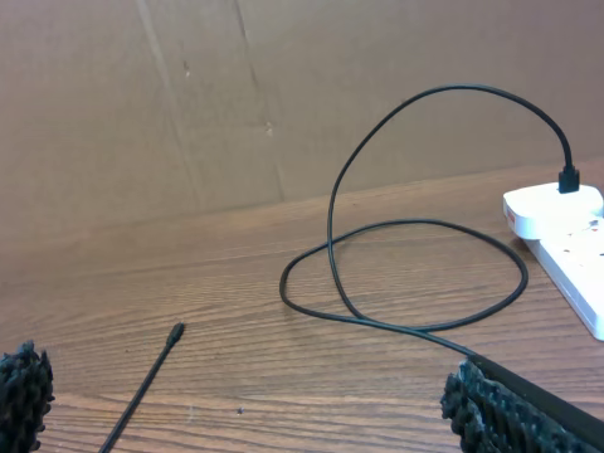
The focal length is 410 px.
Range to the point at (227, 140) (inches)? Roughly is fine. approximately 25 inches
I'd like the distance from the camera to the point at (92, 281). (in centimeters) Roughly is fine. approximately 55 centimeters
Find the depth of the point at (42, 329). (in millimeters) approximately 470 millimeters
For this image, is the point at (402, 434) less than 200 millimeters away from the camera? no
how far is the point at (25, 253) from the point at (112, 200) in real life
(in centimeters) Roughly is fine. approximately 20 centimeters
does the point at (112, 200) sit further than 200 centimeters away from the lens no
